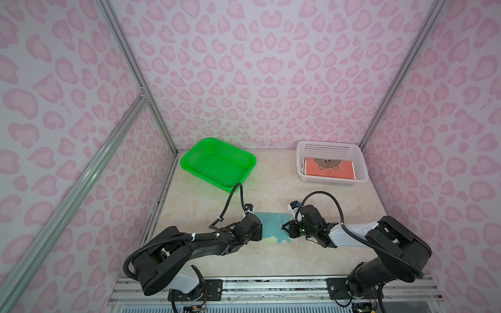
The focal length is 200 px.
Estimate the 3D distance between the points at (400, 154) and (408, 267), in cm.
69.0
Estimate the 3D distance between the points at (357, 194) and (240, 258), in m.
0.68
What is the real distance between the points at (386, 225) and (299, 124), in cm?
75.1
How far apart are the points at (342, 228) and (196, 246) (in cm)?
44.1
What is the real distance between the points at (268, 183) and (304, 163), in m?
0.23
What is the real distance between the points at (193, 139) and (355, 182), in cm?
94.6
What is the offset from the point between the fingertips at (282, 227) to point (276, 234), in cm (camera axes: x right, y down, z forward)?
-3.4, 2.2, -3.3
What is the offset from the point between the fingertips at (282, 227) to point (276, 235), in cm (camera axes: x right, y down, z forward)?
-3.4, 2.4, -4.5
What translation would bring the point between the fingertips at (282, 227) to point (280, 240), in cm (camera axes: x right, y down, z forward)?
-1.8, 4.3, -5.3
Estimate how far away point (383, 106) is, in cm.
100.9
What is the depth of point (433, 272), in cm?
77.6
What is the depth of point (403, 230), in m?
0.48
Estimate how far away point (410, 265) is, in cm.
42.0
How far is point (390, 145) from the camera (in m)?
1.01
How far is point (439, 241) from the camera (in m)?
0.75
